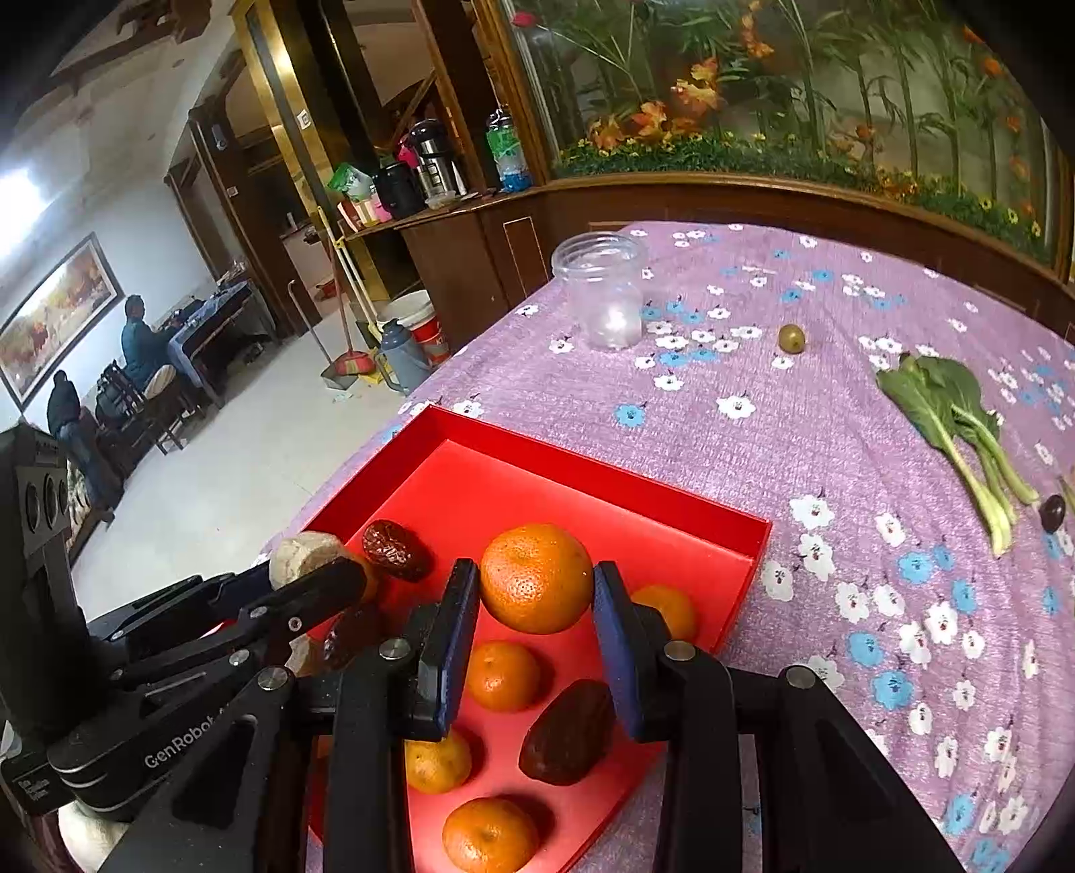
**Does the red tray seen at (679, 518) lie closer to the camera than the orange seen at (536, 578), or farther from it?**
farther

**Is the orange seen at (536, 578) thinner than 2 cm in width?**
no

